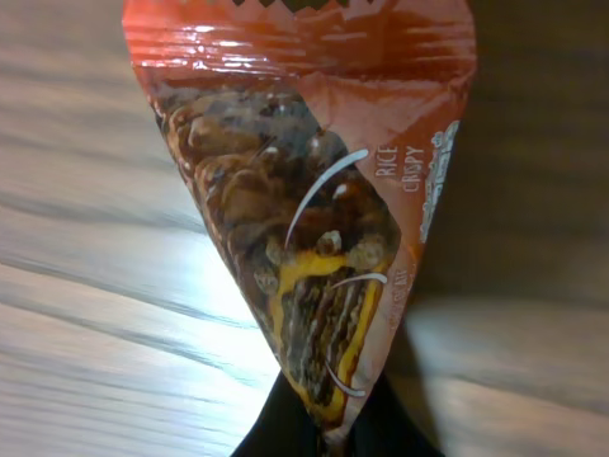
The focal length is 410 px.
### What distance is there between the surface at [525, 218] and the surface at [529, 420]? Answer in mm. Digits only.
57

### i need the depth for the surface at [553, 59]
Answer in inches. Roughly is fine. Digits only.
3

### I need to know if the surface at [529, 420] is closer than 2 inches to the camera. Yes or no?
No

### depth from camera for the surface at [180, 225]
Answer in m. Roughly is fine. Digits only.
0.10

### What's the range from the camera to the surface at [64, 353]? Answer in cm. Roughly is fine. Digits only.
12

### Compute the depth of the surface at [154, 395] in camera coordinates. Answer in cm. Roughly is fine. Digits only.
12

